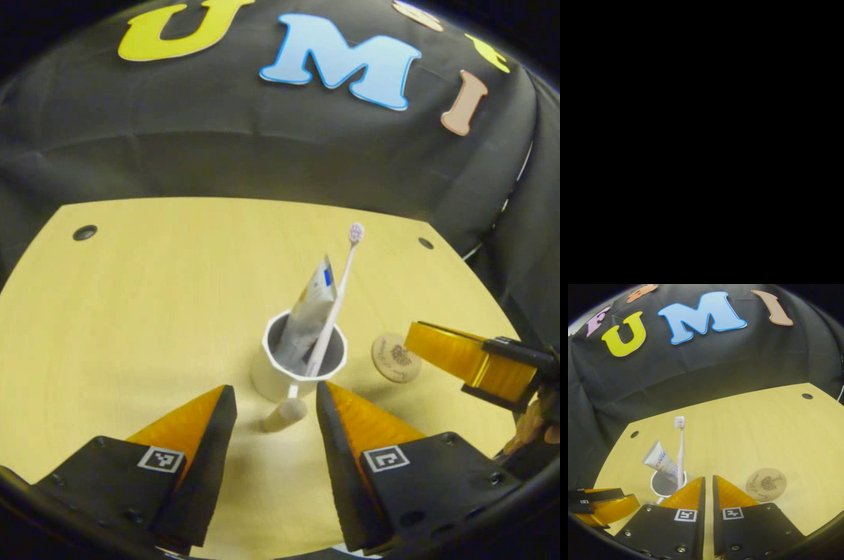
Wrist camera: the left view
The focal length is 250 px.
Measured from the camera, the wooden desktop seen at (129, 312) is 0.299 metres away.
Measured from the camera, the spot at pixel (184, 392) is 0.241 metres away.
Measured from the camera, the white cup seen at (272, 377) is 0.208 metres away.
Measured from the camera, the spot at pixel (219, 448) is 0.086 metres away.
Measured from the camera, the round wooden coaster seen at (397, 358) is 0.339 metres away.
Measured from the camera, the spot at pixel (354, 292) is 0.440 metres away.
